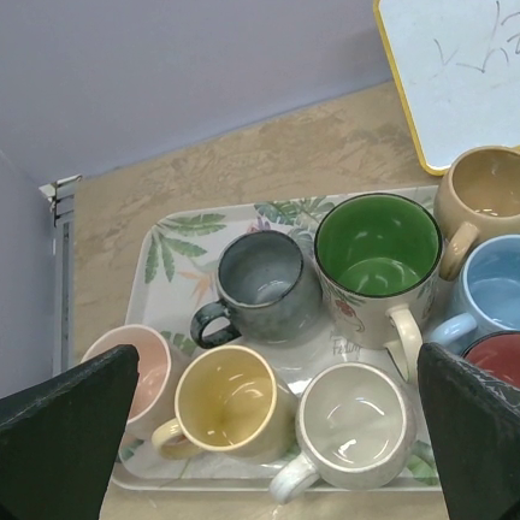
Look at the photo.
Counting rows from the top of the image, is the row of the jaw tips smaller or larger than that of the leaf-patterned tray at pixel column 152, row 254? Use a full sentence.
The row number is larger for the jaw tips.
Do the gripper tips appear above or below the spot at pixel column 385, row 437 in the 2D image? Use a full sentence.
The gripper tips appear above the spot at pixel column 385, row 437 in the 2D image.
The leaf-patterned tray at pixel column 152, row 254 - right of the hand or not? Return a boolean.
false
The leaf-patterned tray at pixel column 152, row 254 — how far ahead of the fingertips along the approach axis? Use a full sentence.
The remaining forward travel before the fingers are even with the leaf-patterned tray at pixel column 152, row 254 is 31.4 centimeters.
